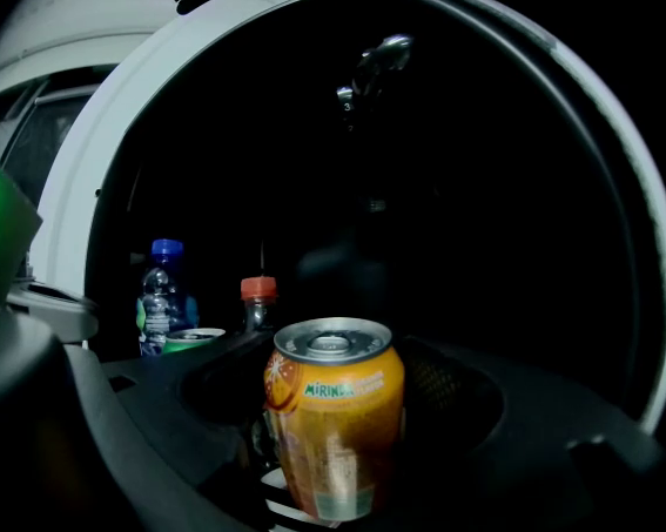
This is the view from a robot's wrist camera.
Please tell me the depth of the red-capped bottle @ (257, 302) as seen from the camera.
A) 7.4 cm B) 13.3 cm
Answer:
B)
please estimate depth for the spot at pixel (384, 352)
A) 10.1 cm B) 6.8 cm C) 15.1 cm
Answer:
B)
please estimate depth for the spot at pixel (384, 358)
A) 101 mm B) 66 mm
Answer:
B)
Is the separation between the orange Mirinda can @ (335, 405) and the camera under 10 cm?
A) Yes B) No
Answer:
A)
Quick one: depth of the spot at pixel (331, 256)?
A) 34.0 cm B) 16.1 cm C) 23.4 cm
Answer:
A)
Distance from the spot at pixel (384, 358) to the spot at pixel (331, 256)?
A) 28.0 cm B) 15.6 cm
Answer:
A)
